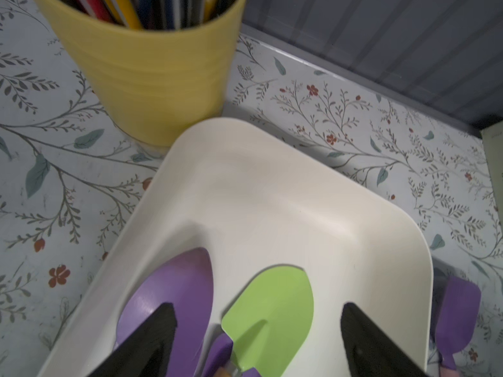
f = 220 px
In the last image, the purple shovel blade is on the right.
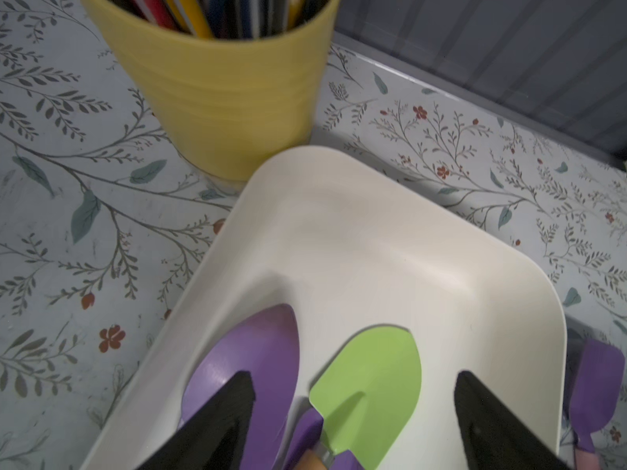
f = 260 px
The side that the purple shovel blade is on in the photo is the right.
